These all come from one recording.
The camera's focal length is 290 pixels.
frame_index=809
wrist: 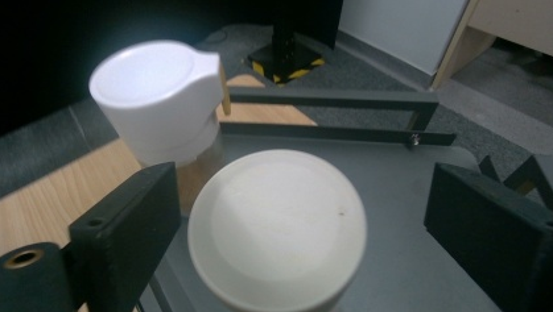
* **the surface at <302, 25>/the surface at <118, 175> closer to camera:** the surface at <118, 175>
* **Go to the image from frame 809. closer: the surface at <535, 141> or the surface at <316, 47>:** the surface at <535, 141>
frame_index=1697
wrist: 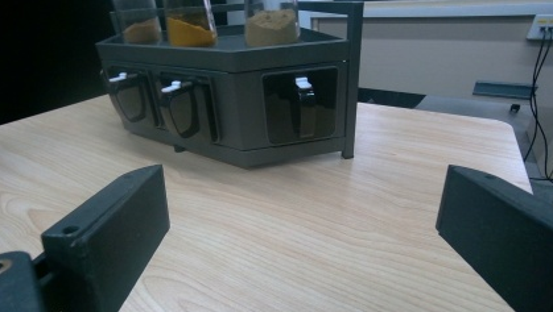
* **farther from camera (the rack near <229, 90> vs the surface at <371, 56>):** the surface at <371, 56>
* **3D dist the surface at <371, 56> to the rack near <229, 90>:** 153 cm
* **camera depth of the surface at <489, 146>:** 41 cm
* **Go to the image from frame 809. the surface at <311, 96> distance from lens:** 36 cm
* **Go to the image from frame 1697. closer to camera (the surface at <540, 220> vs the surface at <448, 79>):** the surface at <540, 220>
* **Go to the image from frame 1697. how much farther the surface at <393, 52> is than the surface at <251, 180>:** 121 cm
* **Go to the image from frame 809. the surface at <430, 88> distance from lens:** 161 cm
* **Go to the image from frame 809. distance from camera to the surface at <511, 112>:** 143 cm
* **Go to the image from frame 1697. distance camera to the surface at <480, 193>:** 8 cm
